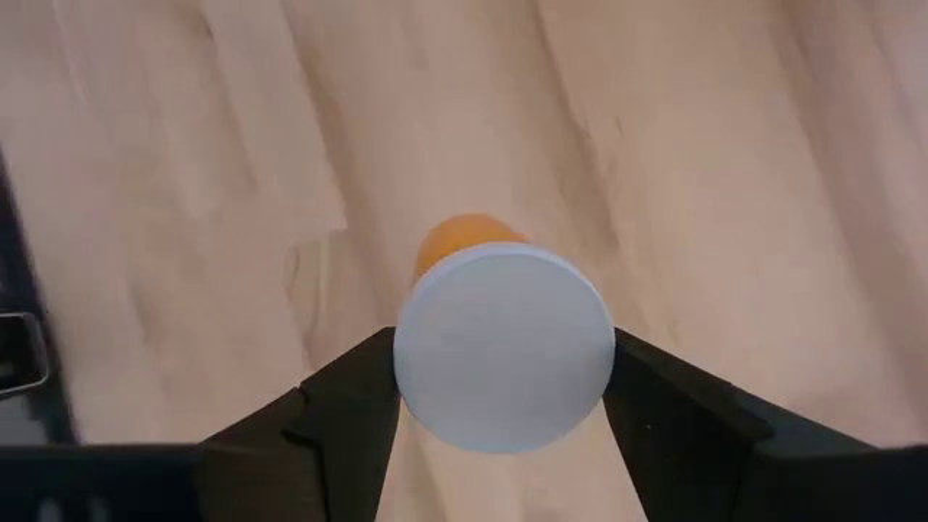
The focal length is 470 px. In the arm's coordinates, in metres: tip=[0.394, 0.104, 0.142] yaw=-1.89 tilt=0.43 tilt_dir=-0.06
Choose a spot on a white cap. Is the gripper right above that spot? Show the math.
White cap: at (505, 348)
Where the gripper would land: (505, 341)
Gap right in the image ≈ 0.001 m
Gap up in the image ≈ 0.001 m
Image right, in the arm's axes = (cos(yaw), sin(yaw)) = (cos(-1.89), sin(-1.89)) = (-0.314, -0.949)
Image up, in the arm's axes = (-sin(yaw), cos(yaw)) = (0.949, -0.314)
Move = gap right × image right + gap up × image up = 0.001 × (-0.314, -0.949) + 0.001 × (0.949, -0.314) = (0.001, -0.001) m
Target = tip + move = (0.394, 0.104) + (0.001, -0.001) = (0.395, 0.103) m
Distance to move = √(0.001² + (-0.001)²) = 0.001 m
Lined up (within 0.02 m)? 0.001 < 0.02, so yes
